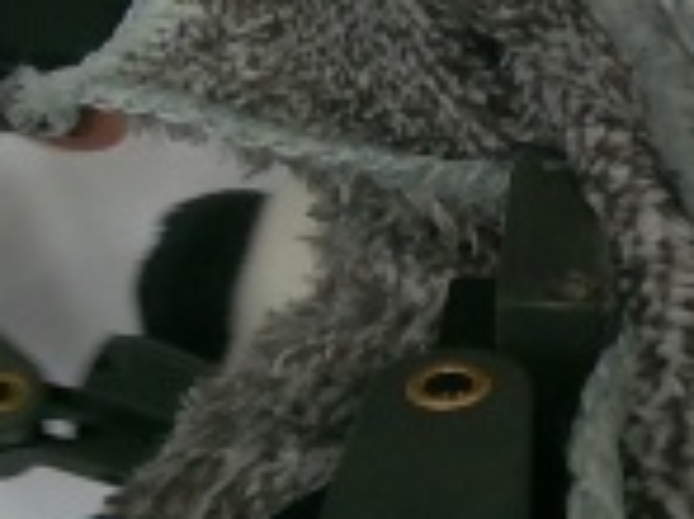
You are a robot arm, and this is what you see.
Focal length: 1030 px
(1) Tell me which of the point at 16,11 and the point at 634,393 is more distant from the lens. Tell me briefly.
Solution: The point at 16,11, I'd say.
(2) Based on this photo, what's the distance between the point at 597,450 and the point at 606,195, in m? A rough figure will do. Tell me briefly.
Solution: Just about 0.02 metres.
(3) Determine the distance from the point at 181,73 to the point at 219,408. I need it in m. A rough figure will do. Tell me briefly.
Solution: Best guess: 0.04 metres.
(4) how far is it the point at 16,11 to the point at 634,393
I need it in m. A rough figure will do. Answer in a sentence.
Solution: The distance is about 0.15 metres.
(5) Camera-to-point at 606,195 range, in m? A rough figure will do. Tell me briefly.
Solution: Roughly 0.09 metres from the viewpoint.
(6) Which is the far one, the point at 597,450 or the point at 181,73? Tell me briefly.
Solution: Looks like the point at 181,73.
(7) How far is the point at 219,408 from me, looking through this camera, in m? A rough figure will do. Tell me briefly.
Solution: Maybe 0.11 metres.
